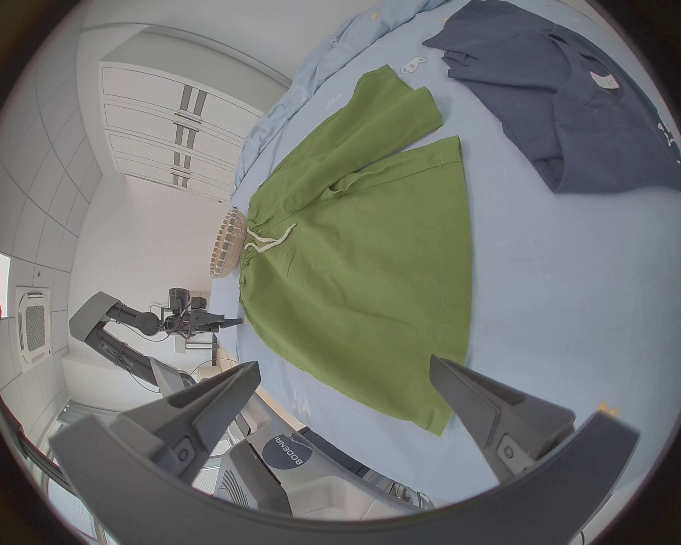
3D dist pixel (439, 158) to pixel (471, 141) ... 1.6 in
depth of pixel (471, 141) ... 5.1 in
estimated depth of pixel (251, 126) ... 43.3 in
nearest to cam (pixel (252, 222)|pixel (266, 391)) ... pixel (266, 391)
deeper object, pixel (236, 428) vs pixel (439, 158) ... pixel (236, 428)
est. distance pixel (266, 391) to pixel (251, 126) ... 65.5 in
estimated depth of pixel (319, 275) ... 9.3 in
